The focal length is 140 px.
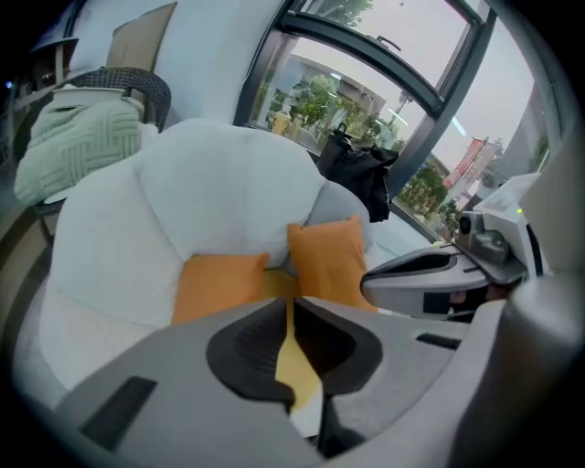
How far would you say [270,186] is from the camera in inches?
12.75

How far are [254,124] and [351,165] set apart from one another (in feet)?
1.962

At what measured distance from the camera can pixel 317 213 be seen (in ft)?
1.281

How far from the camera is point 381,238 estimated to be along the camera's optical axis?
56.8 centimetres

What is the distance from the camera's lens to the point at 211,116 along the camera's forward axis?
0.403m

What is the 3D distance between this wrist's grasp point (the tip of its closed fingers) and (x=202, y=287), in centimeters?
17.6

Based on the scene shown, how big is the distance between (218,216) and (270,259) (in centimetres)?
18.7

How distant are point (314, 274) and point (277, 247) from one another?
15.2cm

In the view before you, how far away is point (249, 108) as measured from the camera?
22.35 inches

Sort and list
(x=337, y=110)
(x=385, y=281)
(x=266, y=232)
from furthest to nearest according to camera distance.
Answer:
1. (x=337, y=110)
2. (x=266, y=232)
3. (x=385, y=281)

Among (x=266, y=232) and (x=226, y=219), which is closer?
(x=226, y=219)

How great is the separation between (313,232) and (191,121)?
1.183ft

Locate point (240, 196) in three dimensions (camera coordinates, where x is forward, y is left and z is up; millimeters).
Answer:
(306, 116, 82)

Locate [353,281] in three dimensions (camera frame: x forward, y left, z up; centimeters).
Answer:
(24.6, -12.1, -9.7)

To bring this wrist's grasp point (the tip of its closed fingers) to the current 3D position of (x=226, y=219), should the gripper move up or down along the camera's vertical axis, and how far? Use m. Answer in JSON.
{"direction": "up", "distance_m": 0.081}

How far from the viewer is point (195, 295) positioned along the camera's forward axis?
18.1 cm

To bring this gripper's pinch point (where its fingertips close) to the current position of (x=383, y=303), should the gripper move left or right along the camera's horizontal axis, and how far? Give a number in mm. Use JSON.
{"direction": "right", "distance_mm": 69}

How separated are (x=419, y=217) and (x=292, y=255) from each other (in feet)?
3.715

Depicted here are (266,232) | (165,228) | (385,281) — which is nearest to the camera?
(385,281)

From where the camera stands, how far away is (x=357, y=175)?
1.352 feet

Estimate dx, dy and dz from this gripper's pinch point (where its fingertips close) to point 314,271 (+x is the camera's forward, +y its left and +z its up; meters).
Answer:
(0.157, -0.040, -0.024)

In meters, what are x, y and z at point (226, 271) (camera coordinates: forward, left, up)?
(0.221, 0.111, -0.069)

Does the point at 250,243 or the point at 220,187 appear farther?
the point at 250,243

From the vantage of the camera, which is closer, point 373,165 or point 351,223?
point 351,223

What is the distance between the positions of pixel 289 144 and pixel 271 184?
0.397 ft

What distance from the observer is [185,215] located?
235 millimetres

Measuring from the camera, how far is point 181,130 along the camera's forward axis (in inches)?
7.61
